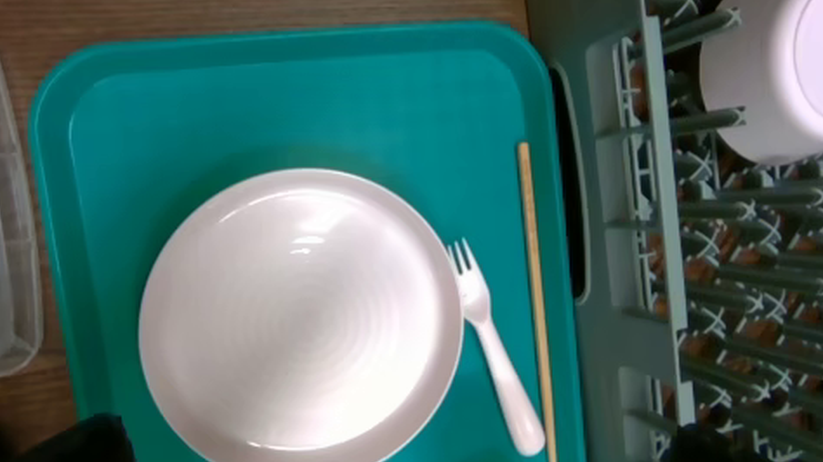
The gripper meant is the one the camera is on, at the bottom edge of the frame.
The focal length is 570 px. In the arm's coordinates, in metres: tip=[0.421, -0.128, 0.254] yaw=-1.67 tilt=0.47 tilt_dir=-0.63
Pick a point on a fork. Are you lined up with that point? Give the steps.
Fork: pixel (528, 436)
Where the gripper would land: (295, 277)
Error right in the picture ≈ 0.154 m
Error up in the picture ≈ -0.110 m
Picture right, in the arm's axes = (cos(yaw), sin(yaw)) = (cos(-1.67), sin(-1.67)) = (-0.099, -0.995)
Picture up, in the arm's axes = (-sin(yaw), cos(yaw)) = (0.995, -0.099)
Move = error right × picture right + error up × picture up = 0.154 × (-0.099, -0.995) + (-0.110) × (0.995, -0.099) = (-0.125, -0.142) m
Goal = tip + move = (0.421, -0.128) + (-0.125, -0.142) = (0.296, -0.270) m
Length of the move = √((-0.125)² + (-0.142)²) = 0.189 m
Lined up (within 0.02 m)? 0.189 ≥ 0.02, so no
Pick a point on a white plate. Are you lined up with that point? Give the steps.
White plate: pixel (304, 323)
Where the gripper would land: (295, 277)
Error right in the picture ≈ 0.006 m
Error up in the picture ≈ -0.029 m
Picture right, in the arm's axes = (cos(yaw), sin(yaw)) = (cos(-1.67), sin(-1.67)) = (-0.099, -0.995)
Picture up, in the arm's axes = (-sin(yaw), cos(yaw)) = (0.995, -0.099)
Move = error right × picture right + error up × picture up = 0.006 × (-0.099, -0.995) + (-0.029) × (0.995, -0.099) = (-0.029, -0.003) m
Goal = tip + move = (0.421, -0.128) + (-0.029, -0.003) = (0.392, -0.131) m
Length of the move = √((-0.029)² + (-0.003)²) = 0.029 m
Lined up (within 0.02 m)? 0.029 ≥ 0.02, so no
